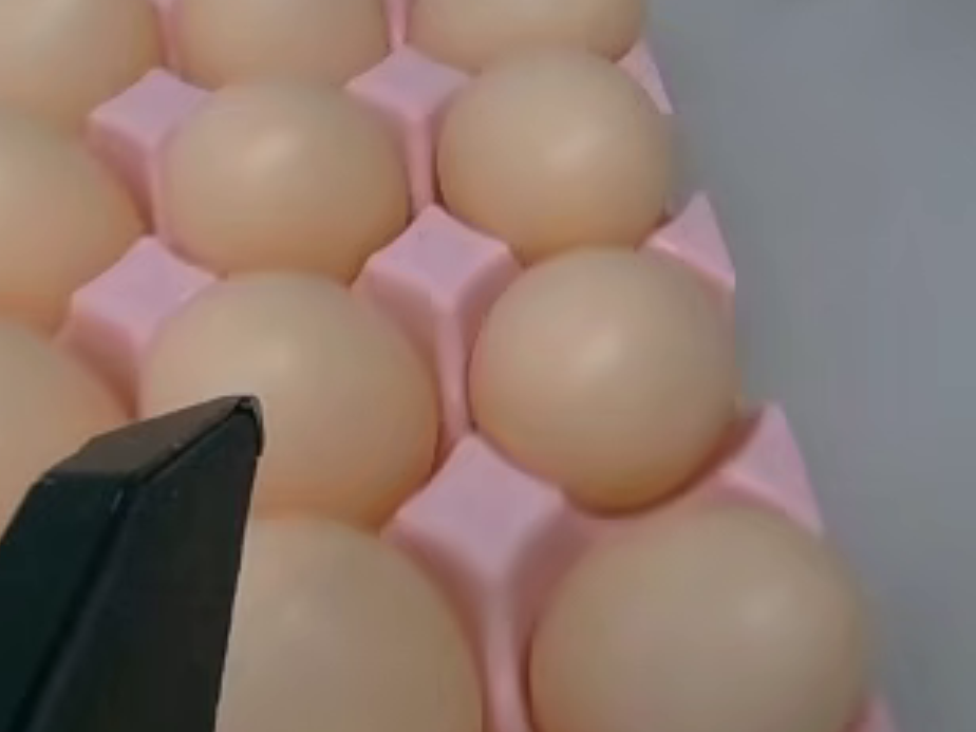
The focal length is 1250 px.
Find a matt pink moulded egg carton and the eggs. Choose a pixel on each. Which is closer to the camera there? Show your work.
Matt pink moulded egg carton: at (442, 280), depth ≈ 19.9 cm
Eggs: at (606, 369), depth ≈ 17.3 cm
Compare the depths: 17.3 < 19.9
Answer: eggs
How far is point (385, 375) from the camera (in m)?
0.18
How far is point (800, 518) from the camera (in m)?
0.18
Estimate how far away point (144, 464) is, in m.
0.08
